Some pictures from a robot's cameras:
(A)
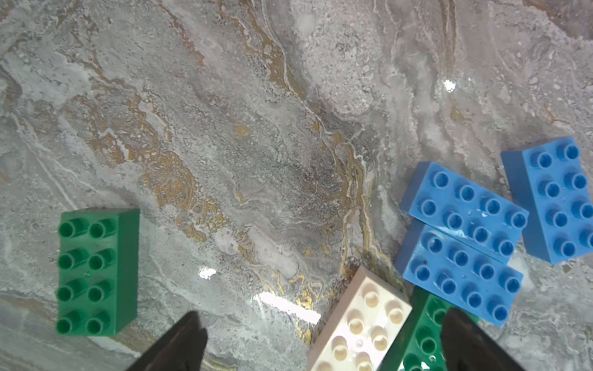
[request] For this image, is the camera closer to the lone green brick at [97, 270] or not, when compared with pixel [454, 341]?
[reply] Nope.
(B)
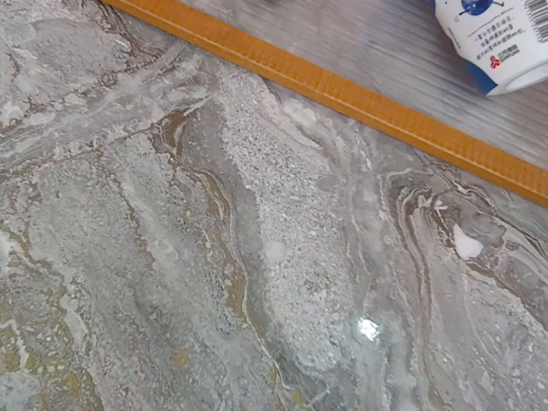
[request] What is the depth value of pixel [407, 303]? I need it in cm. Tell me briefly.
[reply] 27.6 cm, roughly.
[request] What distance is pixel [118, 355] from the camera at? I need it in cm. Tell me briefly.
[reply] Around 21.8 cm.
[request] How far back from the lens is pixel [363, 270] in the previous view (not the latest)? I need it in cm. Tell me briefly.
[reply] 16.6 cm, roughly.
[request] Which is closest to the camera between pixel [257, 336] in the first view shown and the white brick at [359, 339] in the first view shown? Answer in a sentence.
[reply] The nearer one is the white brick at [359, 339] in the first view shown.
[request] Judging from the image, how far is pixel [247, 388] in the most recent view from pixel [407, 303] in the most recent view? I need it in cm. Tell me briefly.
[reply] About 10.4 cm.
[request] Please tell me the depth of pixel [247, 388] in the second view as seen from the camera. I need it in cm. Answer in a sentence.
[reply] The camera is 23.2 cm from pixel [247, 388] in the second view.
